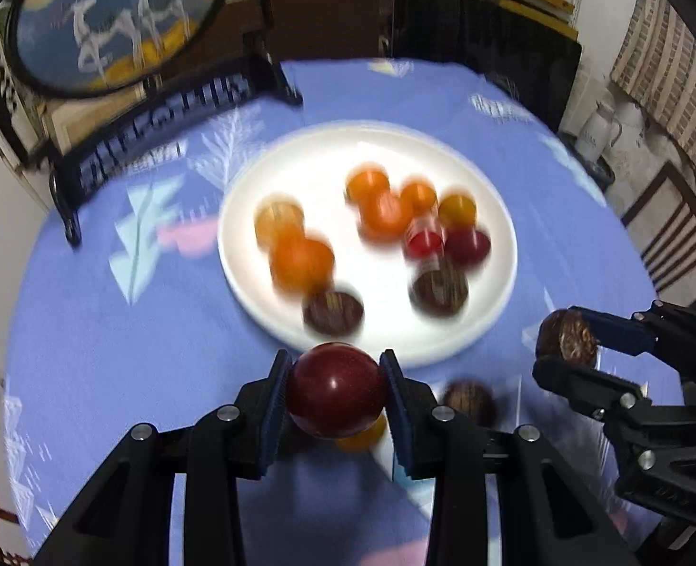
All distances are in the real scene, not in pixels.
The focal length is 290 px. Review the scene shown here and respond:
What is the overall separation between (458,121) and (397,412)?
1.376 feet

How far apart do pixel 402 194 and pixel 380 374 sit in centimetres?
18.4

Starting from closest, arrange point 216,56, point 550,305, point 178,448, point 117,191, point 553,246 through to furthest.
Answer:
1. point 178,448
2. point 550,305
3. point 553,246
4. point 117,191
5. point 216,56

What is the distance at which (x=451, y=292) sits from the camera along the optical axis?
19.7 cm

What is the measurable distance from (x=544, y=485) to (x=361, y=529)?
0.159 meters

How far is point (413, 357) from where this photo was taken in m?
0.173

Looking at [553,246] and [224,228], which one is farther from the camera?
[553,246]

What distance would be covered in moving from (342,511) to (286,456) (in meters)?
0.055

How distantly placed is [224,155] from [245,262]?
190 mm

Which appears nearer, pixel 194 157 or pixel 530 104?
pixel 194 157

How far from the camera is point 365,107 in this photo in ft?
1.229

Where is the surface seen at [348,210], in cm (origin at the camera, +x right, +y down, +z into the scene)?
(0.0, -6.6, 26.4)

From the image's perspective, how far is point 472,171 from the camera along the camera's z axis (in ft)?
0.874

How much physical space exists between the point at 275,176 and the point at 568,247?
13.00 inches

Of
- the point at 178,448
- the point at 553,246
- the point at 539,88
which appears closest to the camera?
the point at 178,448

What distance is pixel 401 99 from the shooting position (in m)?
0.392

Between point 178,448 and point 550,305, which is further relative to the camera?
point 550,305

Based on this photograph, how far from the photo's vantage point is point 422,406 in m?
0.082

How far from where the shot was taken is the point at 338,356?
10.1 centimetres

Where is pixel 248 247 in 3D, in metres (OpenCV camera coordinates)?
(-0.081, -0.030, 0.229)

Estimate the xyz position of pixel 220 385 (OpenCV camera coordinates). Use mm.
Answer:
(-93, 76, 191)

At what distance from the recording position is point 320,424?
0.092 meters

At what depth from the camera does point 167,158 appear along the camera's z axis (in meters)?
0.321
